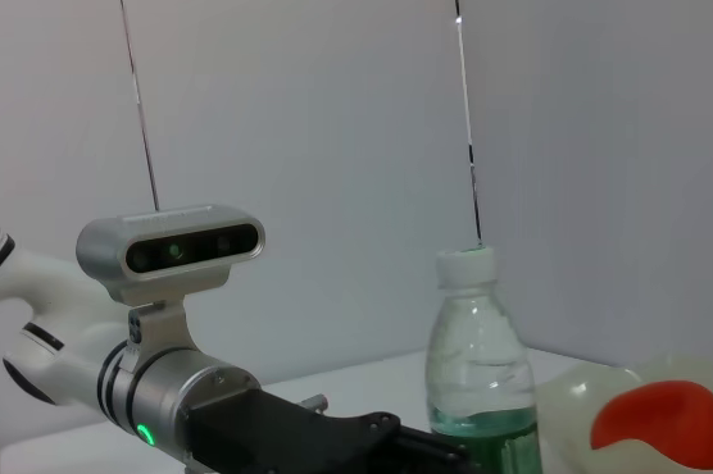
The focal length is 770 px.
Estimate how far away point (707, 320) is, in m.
0.70
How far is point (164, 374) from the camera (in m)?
0.42
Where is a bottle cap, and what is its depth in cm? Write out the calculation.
Position in the image: (463, 268)
Edge pixels: (437, 273), (495, 263)
Apparent size = √((495 - 437)² + (273 - 263)²) = 59 px
True size ≈ 3.1 cm
Distance from the camera = focal length × true size / apparent size = 770 × 3.1 / 59 = 40.5 cm
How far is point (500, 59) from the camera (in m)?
0.91
